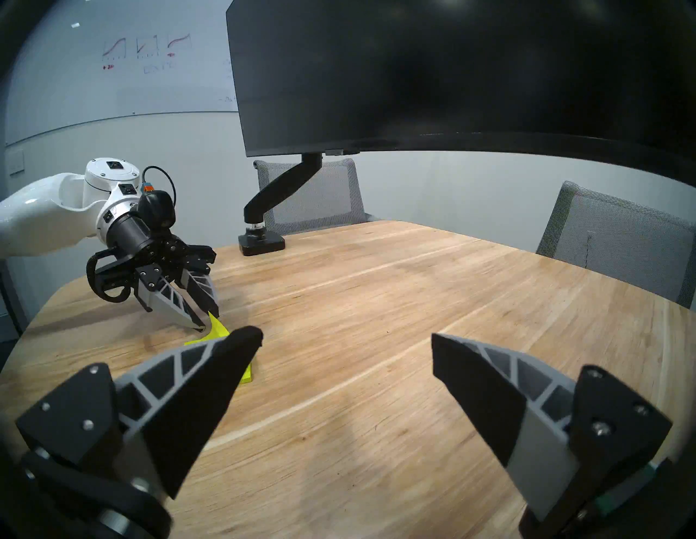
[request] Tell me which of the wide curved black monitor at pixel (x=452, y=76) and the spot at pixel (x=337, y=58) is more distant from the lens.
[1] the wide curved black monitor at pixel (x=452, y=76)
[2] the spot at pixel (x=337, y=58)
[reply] 2
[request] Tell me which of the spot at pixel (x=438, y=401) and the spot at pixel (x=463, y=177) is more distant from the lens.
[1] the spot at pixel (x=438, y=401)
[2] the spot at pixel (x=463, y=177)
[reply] 2
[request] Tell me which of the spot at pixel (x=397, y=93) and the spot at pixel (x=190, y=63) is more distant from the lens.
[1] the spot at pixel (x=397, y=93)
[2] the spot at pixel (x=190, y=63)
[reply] 2
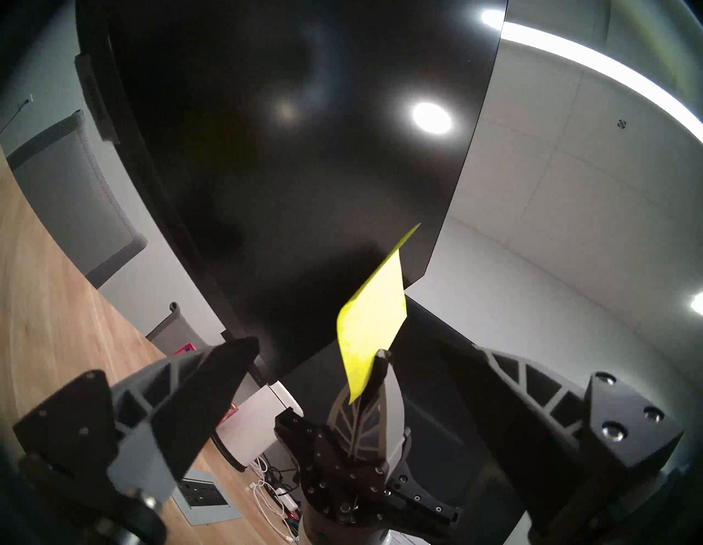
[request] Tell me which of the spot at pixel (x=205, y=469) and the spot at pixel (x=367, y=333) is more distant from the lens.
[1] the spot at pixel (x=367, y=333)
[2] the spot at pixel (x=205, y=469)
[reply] 2
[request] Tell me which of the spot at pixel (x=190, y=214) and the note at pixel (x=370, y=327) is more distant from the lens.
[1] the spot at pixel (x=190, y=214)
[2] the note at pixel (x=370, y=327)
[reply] 1
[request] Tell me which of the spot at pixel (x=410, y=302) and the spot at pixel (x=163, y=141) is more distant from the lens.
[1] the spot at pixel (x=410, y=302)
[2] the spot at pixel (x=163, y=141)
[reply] 1
